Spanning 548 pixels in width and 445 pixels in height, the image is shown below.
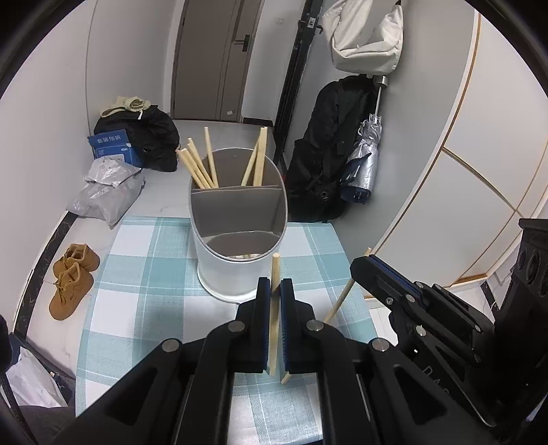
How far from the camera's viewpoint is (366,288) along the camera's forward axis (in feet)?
0.408

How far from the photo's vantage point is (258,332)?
0.074 metres

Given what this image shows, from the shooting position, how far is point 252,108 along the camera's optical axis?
212.6cm

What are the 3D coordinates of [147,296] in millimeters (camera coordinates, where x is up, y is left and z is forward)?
(-91, 182, 257)

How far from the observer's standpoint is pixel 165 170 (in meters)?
1.210

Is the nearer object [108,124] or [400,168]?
[400,168]

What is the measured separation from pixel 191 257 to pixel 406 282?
0.304 meters

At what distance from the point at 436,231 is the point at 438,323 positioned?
49.4 centimetres

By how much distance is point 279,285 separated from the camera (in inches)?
4.56

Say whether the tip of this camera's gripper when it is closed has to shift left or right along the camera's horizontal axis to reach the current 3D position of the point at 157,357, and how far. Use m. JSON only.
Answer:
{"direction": "left", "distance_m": 0.040}

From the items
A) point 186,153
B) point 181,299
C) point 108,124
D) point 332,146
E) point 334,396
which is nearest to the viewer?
point 334,396

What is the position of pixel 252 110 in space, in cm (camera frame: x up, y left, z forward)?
(143.0, 24.4, 214.4)

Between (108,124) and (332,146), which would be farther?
(108,124)

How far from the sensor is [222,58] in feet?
5.371

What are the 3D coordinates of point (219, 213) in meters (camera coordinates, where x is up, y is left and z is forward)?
(0.024, 0.064, 0.243)

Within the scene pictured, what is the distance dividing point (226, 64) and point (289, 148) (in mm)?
1519

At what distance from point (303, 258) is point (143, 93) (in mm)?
2021

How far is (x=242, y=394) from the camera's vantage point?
194 millimetres

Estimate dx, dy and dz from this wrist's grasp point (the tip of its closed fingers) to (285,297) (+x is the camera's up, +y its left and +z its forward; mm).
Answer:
(4, -6, -33)

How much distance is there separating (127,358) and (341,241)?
611 millimetres

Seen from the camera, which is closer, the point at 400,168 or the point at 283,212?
the point at 283,212

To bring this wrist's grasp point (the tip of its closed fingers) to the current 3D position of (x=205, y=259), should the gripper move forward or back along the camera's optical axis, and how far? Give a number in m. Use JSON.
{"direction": "forward", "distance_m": 0.099}

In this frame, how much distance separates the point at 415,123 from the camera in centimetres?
32.0

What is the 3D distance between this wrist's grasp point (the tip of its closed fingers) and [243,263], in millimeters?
92

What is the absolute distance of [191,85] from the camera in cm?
181.1

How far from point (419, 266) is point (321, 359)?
62.7 centimetres

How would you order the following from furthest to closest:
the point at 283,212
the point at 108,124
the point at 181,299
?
the point at 108,124
the point at 181,299
the point at 283,212
